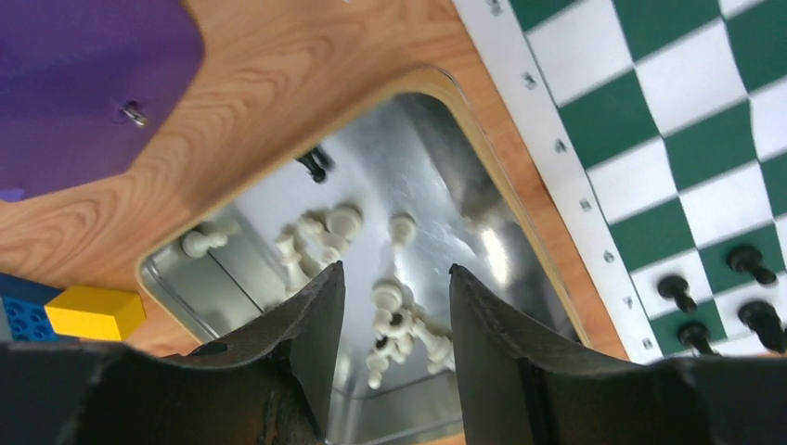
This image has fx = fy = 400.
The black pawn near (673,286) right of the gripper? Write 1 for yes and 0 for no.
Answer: 1
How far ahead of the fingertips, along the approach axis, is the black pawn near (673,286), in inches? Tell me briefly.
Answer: Looks like 1.4 inches.
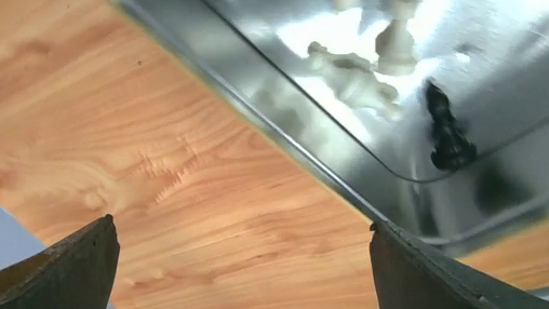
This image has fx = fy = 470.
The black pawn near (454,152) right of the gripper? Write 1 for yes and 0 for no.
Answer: 1
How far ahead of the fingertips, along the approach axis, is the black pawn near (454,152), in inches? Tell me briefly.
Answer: Looks like 2.4 inches.
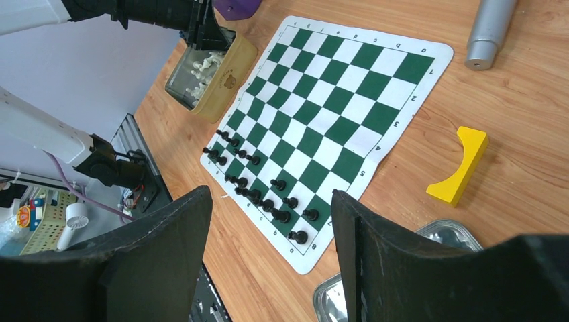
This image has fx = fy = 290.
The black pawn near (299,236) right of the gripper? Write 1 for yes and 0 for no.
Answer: 1
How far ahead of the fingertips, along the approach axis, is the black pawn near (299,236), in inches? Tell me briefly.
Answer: Looks like 3.2 inches.
